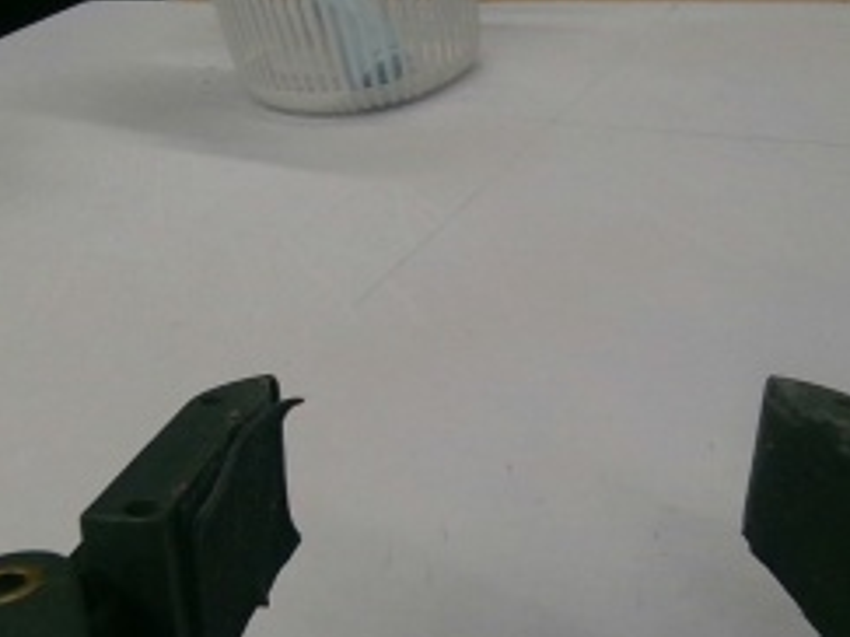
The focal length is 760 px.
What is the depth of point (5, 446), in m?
0.213
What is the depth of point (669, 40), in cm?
35.9
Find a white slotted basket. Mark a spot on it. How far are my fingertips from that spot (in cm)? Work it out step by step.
Where the fingertips would meet: pixel (516, 467), depth ≈ 11.2 cm
White slotted basket: pixel (337, 50), depth ≈ 32.5 cm
Ahead = object depth - fingertip depth = 32.5 - 11.2 = 21.3 cm
Right of the fingertips ≈ -5.9 cm
Down from the fingertips ≈ -16.3 cm
Total distance = √(ahead² + right² + down²) = √(21.3² + (-5.9)² + (-16.3)²) = 27.5 cm
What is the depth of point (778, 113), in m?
0.288
